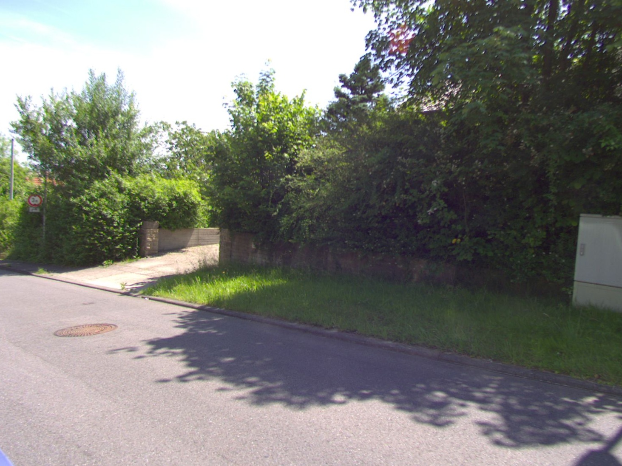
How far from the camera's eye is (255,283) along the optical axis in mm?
8961

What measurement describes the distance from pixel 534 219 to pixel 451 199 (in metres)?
1.59

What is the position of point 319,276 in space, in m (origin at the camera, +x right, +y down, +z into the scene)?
(0.20, 0.94, 9.31)

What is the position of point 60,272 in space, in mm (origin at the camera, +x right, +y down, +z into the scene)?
(-8784, 1344, 14925)

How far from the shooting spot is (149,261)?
50.1 feet

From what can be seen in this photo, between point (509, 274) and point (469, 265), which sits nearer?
point (509, 274)

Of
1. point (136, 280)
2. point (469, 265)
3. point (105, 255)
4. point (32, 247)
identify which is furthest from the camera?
point (32, 247)

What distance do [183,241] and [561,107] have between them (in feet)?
48.9

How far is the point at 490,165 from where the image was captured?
619 centimetres

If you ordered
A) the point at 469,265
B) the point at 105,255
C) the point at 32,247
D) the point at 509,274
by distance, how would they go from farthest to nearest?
the point at 32,247 > the point at 105,255 > the point at 469,265 > the point at 509,274

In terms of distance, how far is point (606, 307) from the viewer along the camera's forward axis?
5.97 meters

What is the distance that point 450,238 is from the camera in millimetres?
7669

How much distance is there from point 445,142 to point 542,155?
1.55 m

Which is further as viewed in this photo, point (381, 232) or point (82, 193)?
point (82, 193)

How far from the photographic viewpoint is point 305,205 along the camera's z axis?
1008cm

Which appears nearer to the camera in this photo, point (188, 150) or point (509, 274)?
point (509, 274)

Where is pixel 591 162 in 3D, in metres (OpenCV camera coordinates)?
(4.07, -1.00, 6.12)

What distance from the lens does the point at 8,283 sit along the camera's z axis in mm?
12720

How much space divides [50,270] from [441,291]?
1440cm

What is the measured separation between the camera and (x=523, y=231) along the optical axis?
6.85m

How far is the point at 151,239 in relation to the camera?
648 inches

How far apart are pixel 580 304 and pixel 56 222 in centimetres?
1891

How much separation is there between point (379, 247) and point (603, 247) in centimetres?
391
